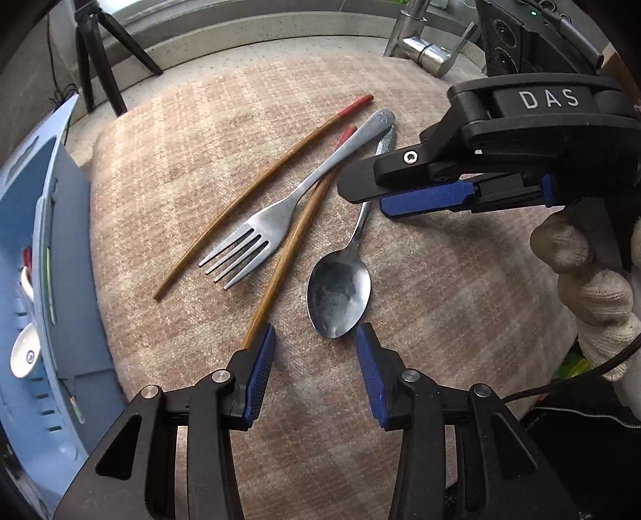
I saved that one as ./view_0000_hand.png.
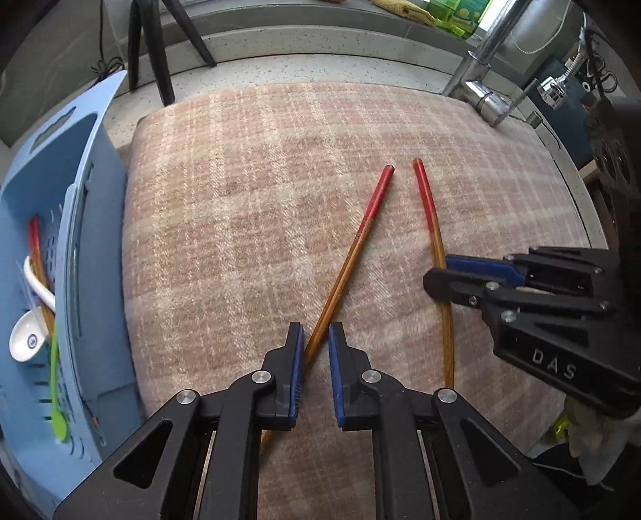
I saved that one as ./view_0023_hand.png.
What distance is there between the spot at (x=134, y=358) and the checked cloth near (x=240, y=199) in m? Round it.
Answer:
0.12 m
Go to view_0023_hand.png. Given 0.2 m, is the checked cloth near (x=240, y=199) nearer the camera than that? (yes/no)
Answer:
Yes
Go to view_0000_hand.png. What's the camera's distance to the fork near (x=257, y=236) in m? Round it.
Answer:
0.13 m
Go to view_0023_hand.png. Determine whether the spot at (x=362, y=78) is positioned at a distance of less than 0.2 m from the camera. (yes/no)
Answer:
No
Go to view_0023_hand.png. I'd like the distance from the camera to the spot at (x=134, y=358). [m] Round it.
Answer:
0.11 m
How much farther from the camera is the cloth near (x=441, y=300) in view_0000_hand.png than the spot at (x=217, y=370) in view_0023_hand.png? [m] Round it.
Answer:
0.03 m
